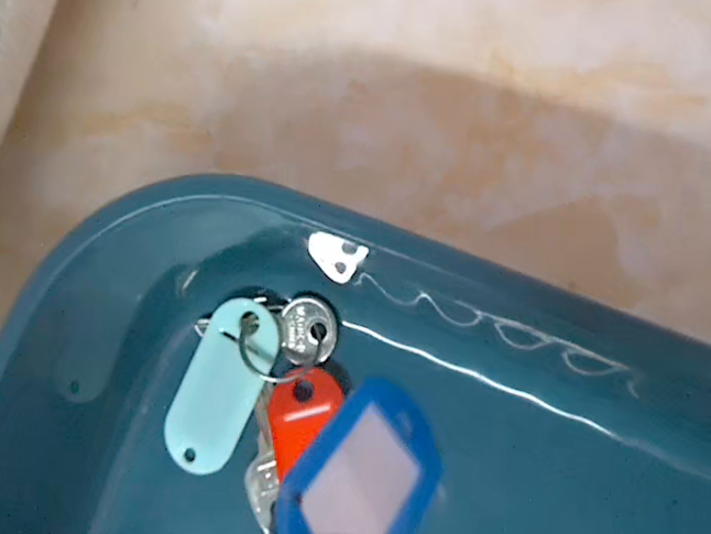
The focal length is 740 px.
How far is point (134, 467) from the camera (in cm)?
21.8
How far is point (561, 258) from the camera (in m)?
0.21
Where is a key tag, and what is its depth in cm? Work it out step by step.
Position in the image: (367, 468)
Endpoints: (308, 450), (428, 506)
Apparent span = √((428 - 308)² + (506 - 450)²) = 132 px
True span ≈ 3.5 cm
Depth = focal length · true span / apparent span = 740 · 3.5 / 132 = 19.6 cm
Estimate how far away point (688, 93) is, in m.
0.22
